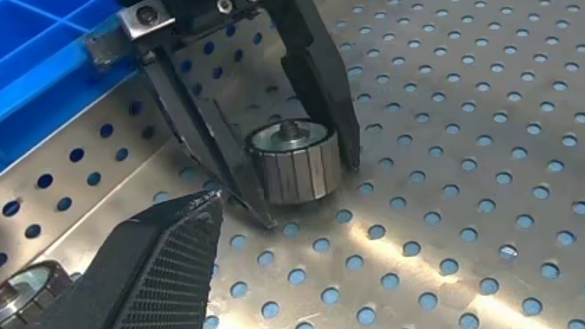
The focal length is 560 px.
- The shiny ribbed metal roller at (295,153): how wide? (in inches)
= 1.3
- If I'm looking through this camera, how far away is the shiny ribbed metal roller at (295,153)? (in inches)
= 8.5
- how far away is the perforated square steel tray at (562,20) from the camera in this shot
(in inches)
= 12.5
